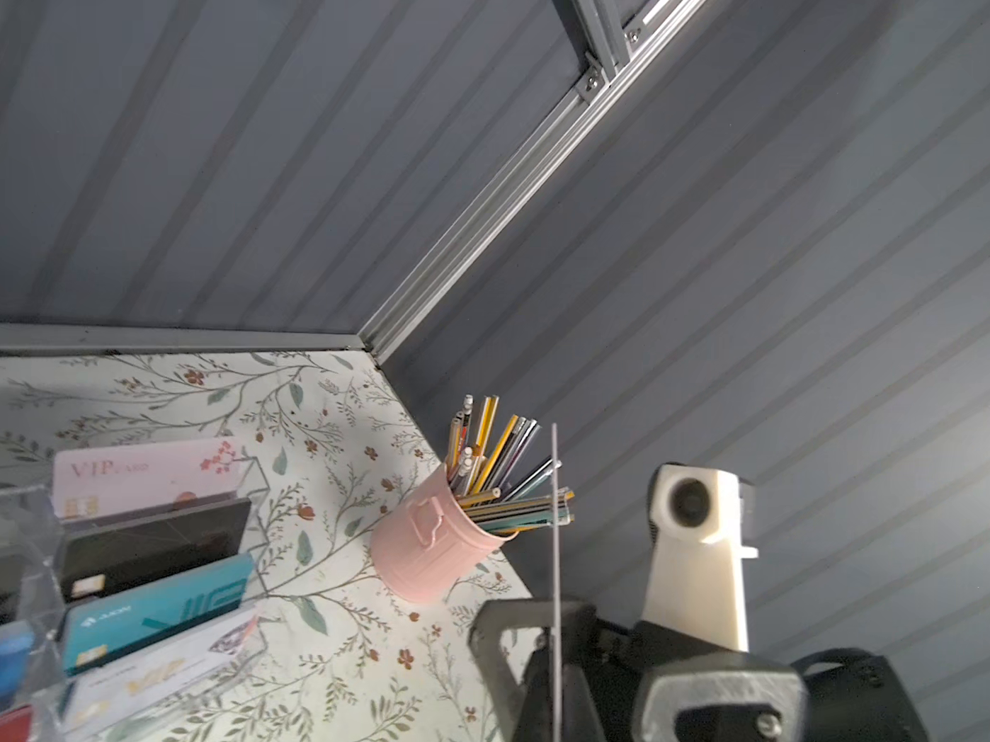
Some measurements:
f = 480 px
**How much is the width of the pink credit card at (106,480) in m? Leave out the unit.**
0.032

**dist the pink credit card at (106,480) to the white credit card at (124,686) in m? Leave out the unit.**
0.100

